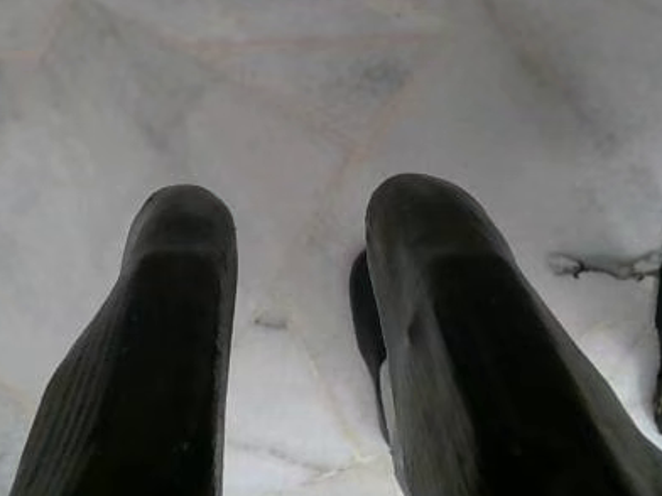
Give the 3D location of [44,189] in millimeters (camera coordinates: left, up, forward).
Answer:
(286, 57, 660)

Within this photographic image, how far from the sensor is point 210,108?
651 millimetres

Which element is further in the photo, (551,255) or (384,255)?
(551,255)

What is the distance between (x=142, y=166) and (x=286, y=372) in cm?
24.4

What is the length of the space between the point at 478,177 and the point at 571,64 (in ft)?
0.438

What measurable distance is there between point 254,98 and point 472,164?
0.703ft

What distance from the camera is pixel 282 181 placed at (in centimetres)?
65.6

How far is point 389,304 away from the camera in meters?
0.091

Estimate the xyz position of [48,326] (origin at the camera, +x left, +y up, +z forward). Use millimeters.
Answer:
(283, -79, 673)

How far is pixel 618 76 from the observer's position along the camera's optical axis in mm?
646

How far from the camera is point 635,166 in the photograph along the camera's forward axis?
0.654 metres

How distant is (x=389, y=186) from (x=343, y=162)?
55.7 centimetres

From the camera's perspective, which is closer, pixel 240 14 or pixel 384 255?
pixel 384 255

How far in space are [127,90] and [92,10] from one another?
8.8cm

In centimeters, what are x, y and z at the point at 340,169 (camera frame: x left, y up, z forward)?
(-0.8, 7.5, 65.4)

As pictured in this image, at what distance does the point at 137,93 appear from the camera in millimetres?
650

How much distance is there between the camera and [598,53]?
644 mm

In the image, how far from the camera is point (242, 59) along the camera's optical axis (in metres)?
0.646

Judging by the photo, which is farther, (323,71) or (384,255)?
(323,71)

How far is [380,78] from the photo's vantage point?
646mm

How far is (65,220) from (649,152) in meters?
0.557
